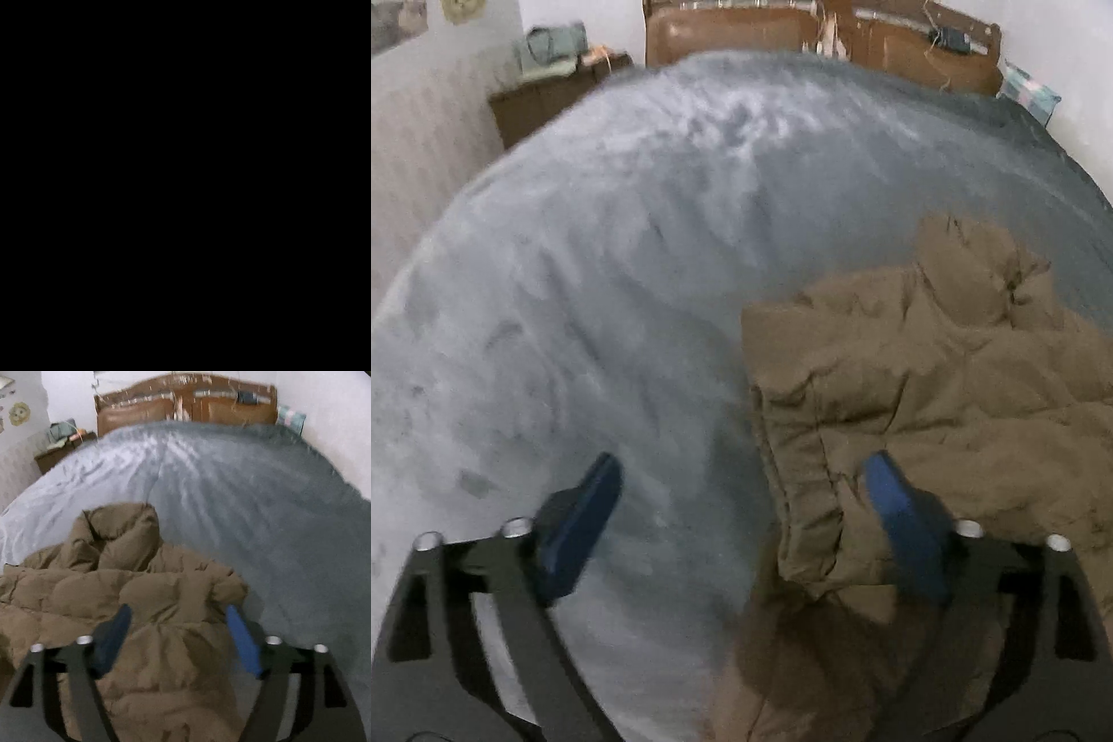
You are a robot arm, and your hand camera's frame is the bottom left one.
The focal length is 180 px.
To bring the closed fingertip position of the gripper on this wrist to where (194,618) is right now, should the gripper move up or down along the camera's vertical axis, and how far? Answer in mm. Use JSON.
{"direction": "down", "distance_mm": 31}

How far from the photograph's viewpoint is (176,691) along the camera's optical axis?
0.132m

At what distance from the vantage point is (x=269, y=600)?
24.0 cm

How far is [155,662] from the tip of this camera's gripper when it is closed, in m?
0.074

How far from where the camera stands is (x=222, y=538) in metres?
0.329

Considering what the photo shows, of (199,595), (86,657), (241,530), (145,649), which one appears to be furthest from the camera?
(241,530)

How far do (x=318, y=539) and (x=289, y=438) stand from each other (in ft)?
3.635

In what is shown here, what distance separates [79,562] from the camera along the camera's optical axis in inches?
10.01

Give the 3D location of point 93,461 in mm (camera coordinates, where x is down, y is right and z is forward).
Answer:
(-506, -479, 740)

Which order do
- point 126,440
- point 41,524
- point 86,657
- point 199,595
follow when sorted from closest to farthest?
point 86,657 < point 199,595 < point 41,524 < point 126,440

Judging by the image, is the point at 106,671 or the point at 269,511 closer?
the point at 106,671

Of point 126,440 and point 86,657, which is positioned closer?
point 86,657

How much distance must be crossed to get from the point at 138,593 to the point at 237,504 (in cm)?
32.0

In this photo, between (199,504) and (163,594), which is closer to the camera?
(163,594)

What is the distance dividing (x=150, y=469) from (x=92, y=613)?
1.782ft

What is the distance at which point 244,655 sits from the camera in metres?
0.076

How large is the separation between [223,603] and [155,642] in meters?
0.086

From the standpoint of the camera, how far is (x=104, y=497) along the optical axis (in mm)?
459

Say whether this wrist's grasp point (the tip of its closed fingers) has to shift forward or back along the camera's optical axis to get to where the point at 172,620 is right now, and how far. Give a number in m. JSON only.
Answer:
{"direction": "forward", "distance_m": 0.065}

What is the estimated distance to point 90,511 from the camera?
1.074 ft

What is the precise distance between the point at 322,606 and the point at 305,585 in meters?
0.051

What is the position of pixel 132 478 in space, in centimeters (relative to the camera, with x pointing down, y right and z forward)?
(-26.4, -17.6, 53.1)

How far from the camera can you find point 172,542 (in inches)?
12.87

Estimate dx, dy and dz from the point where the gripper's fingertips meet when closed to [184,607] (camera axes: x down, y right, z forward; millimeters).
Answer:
(19, 2, 67)

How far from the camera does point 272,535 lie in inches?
12.92

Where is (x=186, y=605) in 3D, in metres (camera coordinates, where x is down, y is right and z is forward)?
(0.055, 0.001, 0.195)

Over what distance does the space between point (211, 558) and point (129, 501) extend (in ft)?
0.901
